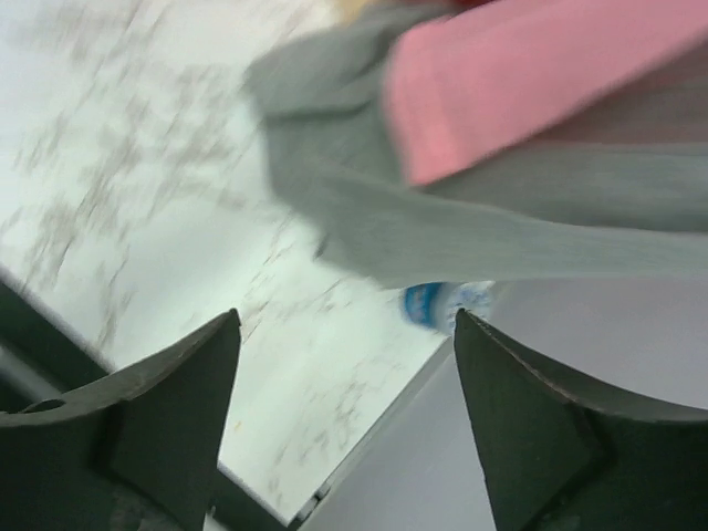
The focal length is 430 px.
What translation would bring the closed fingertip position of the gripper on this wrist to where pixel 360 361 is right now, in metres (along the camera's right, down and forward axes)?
(0.010, 0.078, 0.303)

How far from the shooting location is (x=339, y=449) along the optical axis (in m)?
0.453

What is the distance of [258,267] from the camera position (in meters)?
0.380

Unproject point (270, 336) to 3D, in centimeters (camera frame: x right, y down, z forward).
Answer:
(-7.4, 6.4, 39.5)

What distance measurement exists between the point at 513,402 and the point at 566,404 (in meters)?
0.024

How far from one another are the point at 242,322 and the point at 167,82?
20.0 centimetres

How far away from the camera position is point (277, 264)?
0.388 m

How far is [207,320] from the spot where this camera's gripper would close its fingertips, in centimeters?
24.7

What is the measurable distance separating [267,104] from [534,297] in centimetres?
45.1

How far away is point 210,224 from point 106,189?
0.256 ft

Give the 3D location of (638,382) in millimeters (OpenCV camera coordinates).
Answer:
(291, 117, 434)

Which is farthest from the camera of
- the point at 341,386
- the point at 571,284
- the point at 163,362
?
the point at 571,284

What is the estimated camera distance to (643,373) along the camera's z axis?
43.8 cm

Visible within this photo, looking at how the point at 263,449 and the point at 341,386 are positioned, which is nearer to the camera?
the point at 263,449

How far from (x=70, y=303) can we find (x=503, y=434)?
0.316m

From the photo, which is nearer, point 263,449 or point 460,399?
point 263,449

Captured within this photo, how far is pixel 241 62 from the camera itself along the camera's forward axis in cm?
34.8

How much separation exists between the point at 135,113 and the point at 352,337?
27.6cm

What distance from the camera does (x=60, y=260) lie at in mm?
303

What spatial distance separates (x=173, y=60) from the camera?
0.322 meters

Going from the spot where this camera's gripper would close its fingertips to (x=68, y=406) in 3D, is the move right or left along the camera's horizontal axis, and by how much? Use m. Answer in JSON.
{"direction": "left", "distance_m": 0.048}

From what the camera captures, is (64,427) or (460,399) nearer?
(64,427)

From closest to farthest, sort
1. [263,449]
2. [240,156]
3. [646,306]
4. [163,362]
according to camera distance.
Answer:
[163,362], [240,156], [263,449], [646,306]

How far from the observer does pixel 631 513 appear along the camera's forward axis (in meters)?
0.062

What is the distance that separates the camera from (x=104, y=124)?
0.305 m

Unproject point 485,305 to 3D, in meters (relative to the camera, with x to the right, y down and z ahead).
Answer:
(0.136, 0.040, 0.443)

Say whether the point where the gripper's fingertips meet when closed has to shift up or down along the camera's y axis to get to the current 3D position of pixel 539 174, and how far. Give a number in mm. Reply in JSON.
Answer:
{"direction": "up", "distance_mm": 63}
